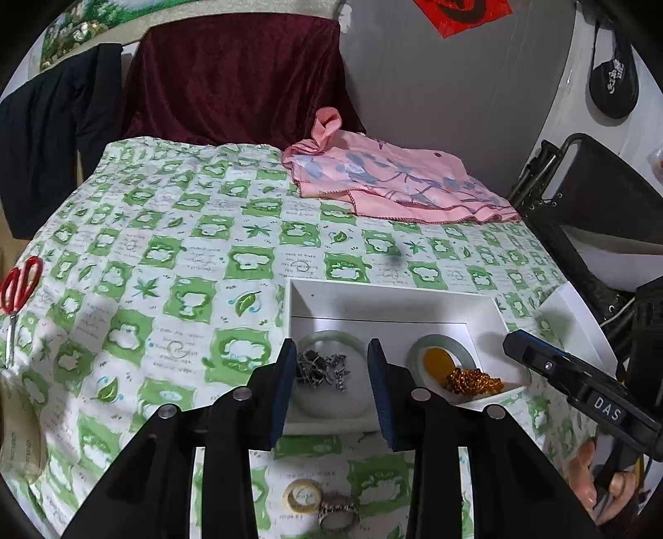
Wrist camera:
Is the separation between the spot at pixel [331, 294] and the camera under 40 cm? yes
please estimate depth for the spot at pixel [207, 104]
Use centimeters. It's about 35.3 cm away.
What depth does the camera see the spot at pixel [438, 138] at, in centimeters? 63.5 cm or so.
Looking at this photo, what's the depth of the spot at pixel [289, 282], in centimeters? Roughly 16.4 cm.
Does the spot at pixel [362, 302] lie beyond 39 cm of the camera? no
